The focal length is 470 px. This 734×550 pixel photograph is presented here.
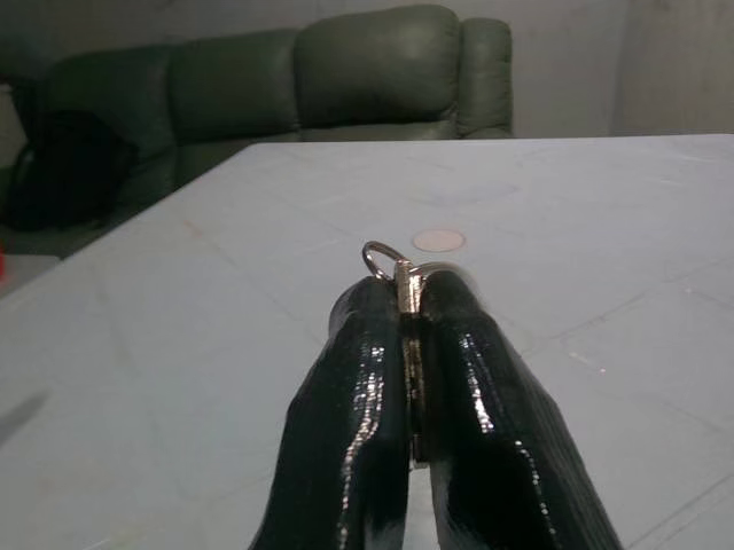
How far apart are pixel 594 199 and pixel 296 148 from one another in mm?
553

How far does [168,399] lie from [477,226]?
0.311m

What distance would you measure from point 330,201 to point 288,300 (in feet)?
0.721

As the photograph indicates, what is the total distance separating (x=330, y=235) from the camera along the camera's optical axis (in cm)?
46.4

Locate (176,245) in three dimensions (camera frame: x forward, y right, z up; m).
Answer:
(0.481, -0.194, 0.025)

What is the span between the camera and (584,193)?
19.98 inches

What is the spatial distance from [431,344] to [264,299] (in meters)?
0.309

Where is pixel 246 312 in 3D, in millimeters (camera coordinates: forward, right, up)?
(355, -90, -33)

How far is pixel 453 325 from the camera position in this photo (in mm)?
72

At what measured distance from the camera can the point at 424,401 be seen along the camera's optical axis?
0.074 meters

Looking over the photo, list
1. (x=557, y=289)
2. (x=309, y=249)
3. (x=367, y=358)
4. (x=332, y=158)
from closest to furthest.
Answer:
(x=367, y=358), (x=557, y=289), (x=309, y=249), (x=332, y=158)

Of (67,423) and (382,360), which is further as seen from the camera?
(67,423)

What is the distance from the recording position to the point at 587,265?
1.208 ft

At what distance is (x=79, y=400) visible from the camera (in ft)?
0.938

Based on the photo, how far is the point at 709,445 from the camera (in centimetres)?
21.2

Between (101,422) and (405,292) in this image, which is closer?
(405,292)

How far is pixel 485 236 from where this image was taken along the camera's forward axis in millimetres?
432
